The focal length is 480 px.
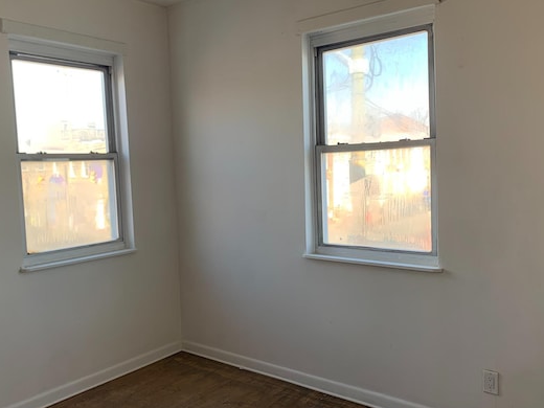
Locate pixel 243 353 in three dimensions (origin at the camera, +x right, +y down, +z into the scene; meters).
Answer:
(-0.22, 1.13, 3.66)

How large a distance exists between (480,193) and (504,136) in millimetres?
307

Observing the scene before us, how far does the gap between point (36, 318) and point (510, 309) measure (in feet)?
9.16

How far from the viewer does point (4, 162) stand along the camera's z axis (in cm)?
288

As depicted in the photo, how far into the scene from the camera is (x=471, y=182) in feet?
8.48

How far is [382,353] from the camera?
2.97 meters

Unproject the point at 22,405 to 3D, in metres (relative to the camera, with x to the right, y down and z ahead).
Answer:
(-1.55, 1.25, 2.98)

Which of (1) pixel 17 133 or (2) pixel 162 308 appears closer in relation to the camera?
(1) pixel 17 133

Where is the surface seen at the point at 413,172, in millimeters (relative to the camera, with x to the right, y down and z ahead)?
(822, -186, 2841)

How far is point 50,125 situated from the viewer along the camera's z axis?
3.22 metres

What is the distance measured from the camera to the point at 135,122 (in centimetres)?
364

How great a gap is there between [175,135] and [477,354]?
2657 millimetres

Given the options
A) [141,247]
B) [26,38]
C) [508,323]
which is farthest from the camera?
[141,247]

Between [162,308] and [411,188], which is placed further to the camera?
[162,308]

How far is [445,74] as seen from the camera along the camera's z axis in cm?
263

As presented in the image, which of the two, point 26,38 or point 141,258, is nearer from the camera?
point 26,38

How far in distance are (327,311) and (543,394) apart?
1248mm

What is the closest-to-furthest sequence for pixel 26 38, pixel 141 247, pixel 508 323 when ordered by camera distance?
pixel 508 323, pixel 26 38, pixel 141 247

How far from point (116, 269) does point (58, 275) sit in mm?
462

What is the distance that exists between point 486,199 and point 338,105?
1.10 m

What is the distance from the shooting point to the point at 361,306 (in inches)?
120

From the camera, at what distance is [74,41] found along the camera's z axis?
3.23 m

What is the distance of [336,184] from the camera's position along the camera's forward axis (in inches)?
126
